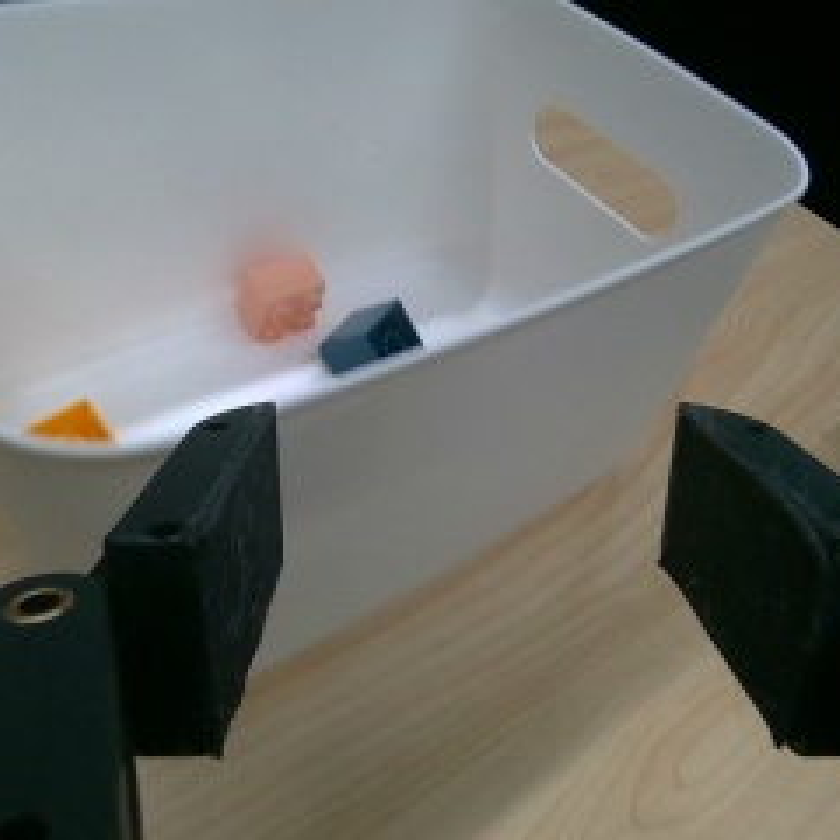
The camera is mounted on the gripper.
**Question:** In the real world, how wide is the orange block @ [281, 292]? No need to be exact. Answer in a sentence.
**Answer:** A gripper closing on the orange block @ [281, 292] needs an opening of about 36 millimeters.

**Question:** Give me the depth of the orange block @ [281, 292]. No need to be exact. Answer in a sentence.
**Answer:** The camera sees the orange block @ [281, 292] at a depth of 334 millimeters.

